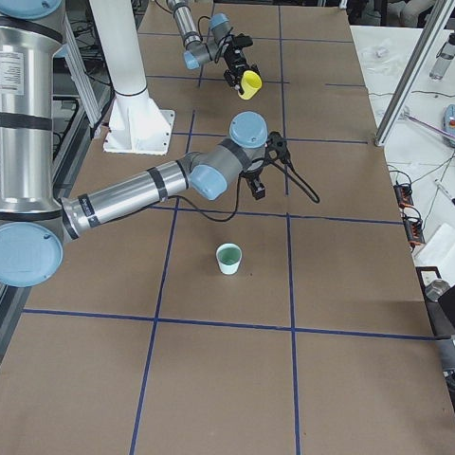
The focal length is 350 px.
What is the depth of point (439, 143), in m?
1.603
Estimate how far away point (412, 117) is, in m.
1.707
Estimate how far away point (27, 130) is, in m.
0.567
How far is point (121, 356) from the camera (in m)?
0.962
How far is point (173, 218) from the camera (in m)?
1.232
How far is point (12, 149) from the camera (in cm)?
56.3
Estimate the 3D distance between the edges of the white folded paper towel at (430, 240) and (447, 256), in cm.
7.5
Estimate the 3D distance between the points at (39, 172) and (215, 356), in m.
0.655
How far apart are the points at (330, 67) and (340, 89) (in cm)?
20.0
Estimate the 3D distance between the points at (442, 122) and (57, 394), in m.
1.891
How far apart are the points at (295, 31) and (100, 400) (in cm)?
199.9
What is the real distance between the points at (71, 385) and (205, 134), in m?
1.029
